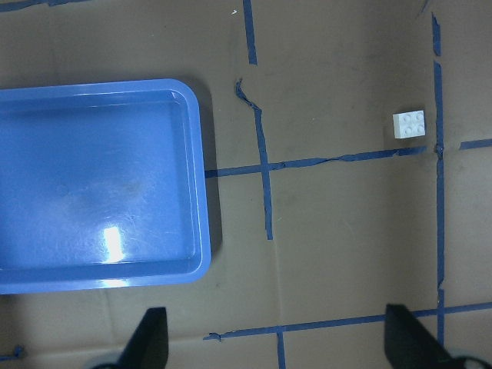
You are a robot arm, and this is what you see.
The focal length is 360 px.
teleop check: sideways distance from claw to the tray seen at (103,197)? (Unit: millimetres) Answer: left by 210 mm
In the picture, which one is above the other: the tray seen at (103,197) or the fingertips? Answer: the tray seen at (103,197)
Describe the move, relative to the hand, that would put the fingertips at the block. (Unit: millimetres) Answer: right by 195 mm, up by 109 mm and forward by 307 mm
